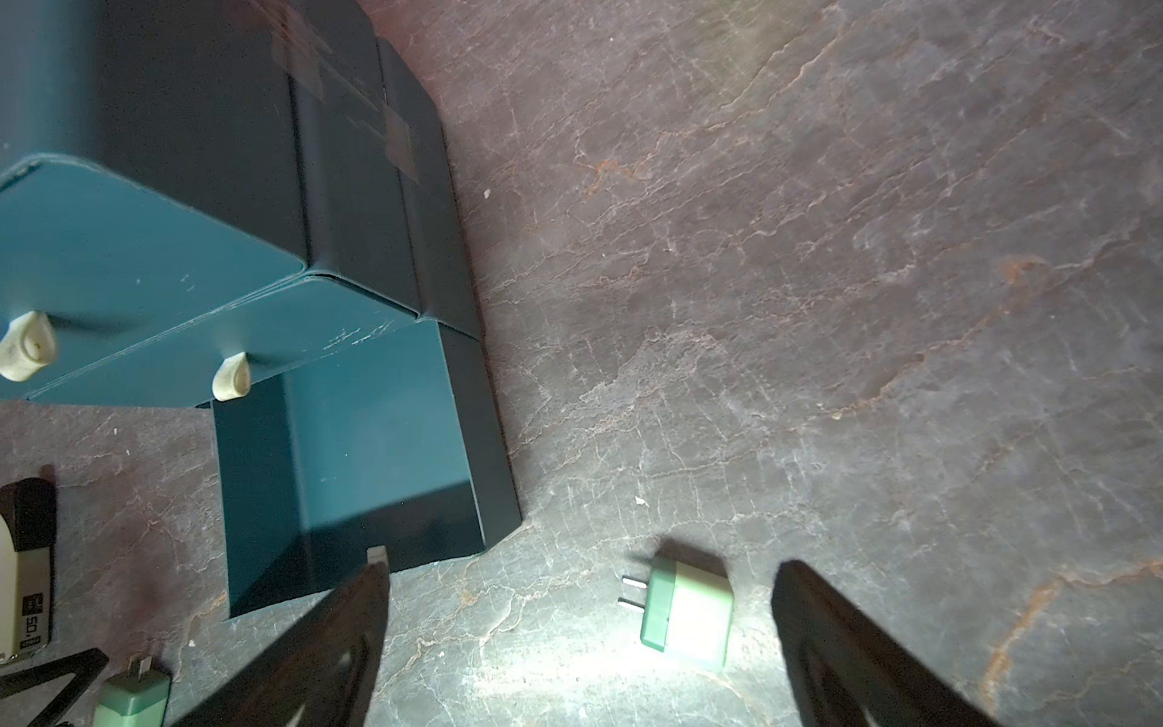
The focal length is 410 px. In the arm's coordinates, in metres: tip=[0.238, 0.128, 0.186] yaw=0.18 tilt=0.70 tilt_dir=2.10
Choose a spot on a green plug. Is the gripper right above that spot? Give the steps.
Green plug: at (135, 692)
Where the gripper would land: (652, 494)
Offset right in the picture ≈ -0.396 m
Offset up in the picture ≈ -0.149 m
Picture right, in the arm's axes = (cos(yaw), sin(yaw)) = (cos(0.18), sin(0.18)) = (0.984, 0.179)
Picture up, in the arm's axes = (-sin(yaw), cos(yaw)) = (-0.179, 0.984)
Move = offset right · picture right + offset up · picture up = -0.396 · (0.984, 0.179) + (-0.149) · (-0.179, 0.984) = (-0.363, -0.217) m
Target = tip + move = (0.238, 0.128) + (-0.363, -0.217) = (-0.125, -0.089) m
Length of the move = √((-0.363)² + (-0.217)²) = 0.423 m
Lined up (within 0.02 m)? 0.423 ≥ 0.02, so no
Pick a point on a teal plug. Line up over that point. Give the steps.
Teal plug: at (688, 609)
Where the gripper would land: (652, 494)
Offset right in the picture ≈ 0.020 m
Offset up in the picture ≈ -0.053 m
Picture right, in the arm's axes = (cos(yaw), sin(yaw)) = (cos(0.18), sin(0.18)) = (0.984, 0.179)
Picture up, in the arm's axes = (-sin(yaw), cos(yaw)) = (-0.179, 0.984)
Move = offset right · picture right + offset up · picture up = 0.020 · (0.984, 0.179) + (-0.053) · (-0.179, 0.984) = (0.029, -0.049) m
Target = tip + move = (0.238, 0.128) + (0.029, -0.049) = (0.267, 0.079) m
Length of the move = √(0.029² + (-0.049)²) = 0.057 m
Lined up already (within 0.02 m)? 0.057 ≥ 0.02, so no
